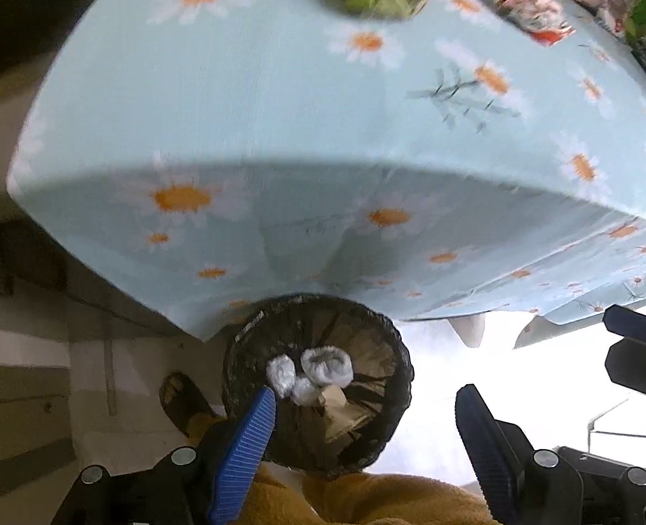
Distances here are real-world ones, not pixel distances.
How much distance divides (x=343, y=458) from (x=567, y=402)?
3.955 feet

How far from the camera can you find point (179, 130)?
0.374 feet

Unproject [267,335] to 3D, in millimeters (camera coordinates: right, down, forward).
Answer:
(-80, 102, 471)

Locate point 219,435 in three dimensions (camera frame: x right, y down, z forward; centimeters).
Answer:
(-3.2, 4.9, 8.7)

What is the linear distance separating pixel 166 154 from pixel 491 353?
1187 mm

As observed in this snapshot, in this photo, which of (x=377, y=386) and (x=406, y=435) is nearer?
(x=377, y=386)

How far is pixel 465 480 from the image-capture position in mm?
907

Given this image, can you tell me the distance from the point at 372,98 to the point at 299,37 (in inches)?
2.03

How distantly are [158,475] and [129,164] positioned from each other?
0.337ft

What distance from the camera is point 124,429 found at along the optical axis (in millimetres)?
764

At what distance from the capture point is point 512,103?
0.513 ft

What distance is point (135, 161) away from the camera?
0.356 ft

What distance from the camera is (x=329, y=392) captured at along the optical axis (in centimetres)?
48.0

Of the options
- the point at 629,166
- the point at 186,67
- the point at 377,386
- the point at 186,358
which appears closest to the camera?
the point at 186,67

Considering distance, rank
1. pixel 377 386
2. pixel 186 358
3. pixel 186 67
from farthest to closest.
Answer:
pixel 186 358, pixel 377 386, pixel 186 67

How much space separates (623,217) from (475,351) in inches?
38.68

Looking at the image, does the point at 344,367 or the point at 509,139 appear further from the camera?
the point at 344,367

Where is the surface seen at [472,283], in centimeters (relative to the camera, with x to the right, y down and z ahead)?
(16.5, 2.0, 34.9)

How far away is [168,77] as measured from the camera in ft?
0.39

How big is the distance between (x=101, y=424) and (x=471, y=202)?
1053 mm

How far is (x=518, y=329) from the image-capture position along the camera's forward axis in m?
0.83

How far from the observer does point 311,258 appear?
0.834 ft

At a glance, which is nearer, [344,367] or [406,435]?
[344,367]
